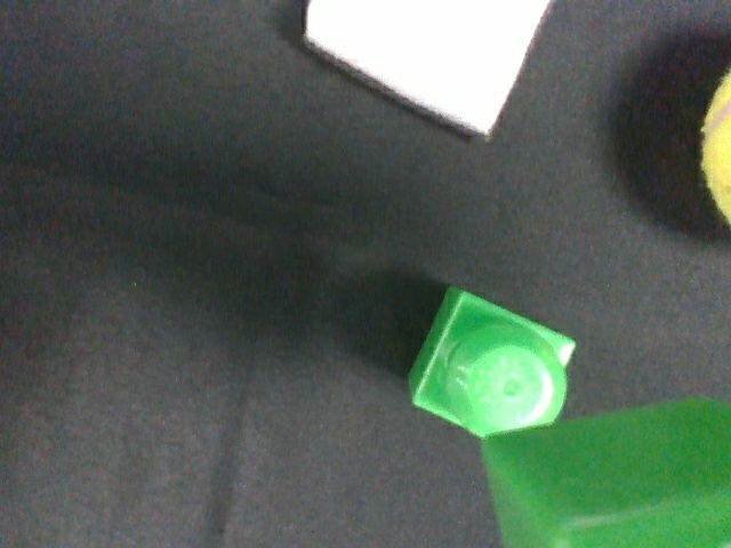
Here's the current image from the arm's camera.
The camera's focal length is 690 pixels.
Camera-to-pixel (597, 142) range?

20.7 cm from the camera.

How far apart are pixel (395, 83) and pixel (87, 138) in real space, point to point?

My estimate is 9.4 cm.

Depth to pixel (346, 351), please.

21.0 cm, roughly.

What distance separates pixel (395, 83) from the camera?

Around 19.7 cm.

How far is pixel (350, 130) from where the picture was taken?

20.9 cm from the camera.

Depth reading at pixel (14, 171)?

Its depth is about 21.1 cm.

